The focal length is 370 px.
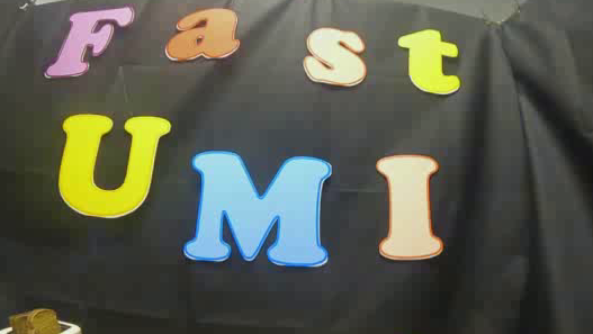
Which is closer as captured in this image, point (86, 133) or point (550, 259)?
point (550, 259)

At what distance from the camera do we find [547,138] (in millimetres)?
819

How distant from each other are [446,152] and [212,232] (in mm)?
669

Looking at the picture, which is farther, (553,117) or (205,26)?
(205,26)

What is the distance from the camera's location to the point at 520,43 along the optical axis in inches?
38.67

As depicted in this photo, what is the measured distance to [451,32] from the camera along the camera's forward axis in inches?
43.05

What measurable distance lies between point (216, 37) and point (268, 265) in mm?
771

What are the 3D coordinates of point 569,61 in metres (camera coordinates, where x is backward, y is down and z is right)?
(-0.747, -0.357, 0.745)

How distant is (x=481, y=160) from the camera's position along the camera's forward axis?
36.27 inches

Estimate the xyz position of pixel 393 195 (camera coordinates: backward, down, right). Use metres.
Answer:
(-0.896, 0.079, 0.248)

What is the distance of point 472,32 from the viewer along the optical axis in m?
1.101

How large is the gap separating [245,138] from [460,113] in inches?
24.73

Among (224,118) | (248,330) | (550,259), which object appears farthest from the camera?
(224,118)

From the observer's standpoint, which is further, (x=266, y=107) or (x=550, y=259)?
(x=266, y=107)

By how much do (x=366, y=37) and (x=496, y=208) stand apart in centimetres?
69.3

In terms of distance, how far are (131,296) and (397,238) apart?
701 mm

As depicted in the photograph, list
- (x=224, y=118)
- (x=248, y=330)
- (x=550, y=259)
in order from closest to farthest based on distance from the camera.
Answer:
(x=550, y=259), (x=248, y=330), (x=224, y=118)

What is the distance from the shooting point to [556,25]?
2.694 ft

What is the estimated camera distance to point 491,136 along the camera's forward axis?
0.924m

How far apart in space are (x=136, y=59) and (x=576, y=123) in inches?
48.82

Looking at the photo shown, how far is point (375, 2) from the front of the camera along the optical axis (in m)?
1.114

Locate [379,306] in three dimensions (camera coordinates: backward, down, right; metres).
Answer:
(-0.806, 0.386, 0.205)

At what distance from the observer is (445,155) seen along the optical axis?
938 millimetres
